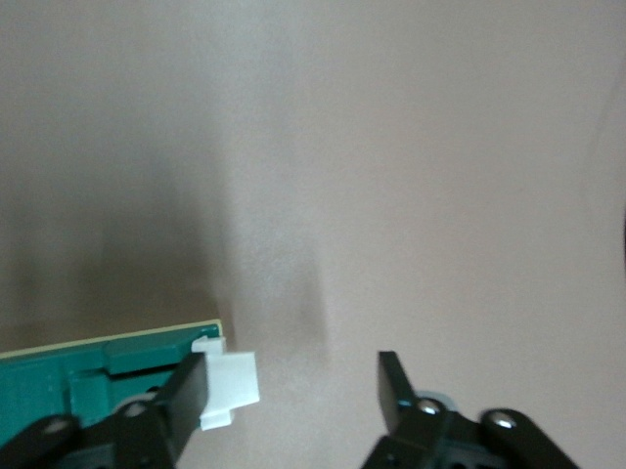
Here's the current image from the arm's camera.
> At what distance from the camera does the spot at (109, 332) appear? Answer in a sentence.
The spot at (109, 332) is at a depth of 199 millimeters.
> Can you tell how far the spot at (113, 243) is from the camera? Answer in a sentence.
From the lens, the spot at (113, 243) is about 203 millimeters away.
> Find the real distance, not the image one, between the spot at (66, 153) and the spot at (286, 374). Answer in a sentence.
Going straight from the spot at (66, 153) to the spot at (286, 374) covers 172 millimeters.
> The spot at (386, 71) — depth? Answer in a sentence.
The spot at (386, 71) appears at a camera distance of 251 millimeters.
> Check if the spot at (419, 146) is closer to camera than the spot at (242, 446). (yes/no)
No.
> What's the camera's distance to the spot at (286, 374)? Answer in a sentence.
Along the camera's viewing axis, the spot at (286, 374) is 223 millimeters out.
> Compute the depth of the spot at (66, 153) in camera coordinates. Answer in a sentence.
The spot at (66, 153) appears at a camera distance of 199 millimeters.
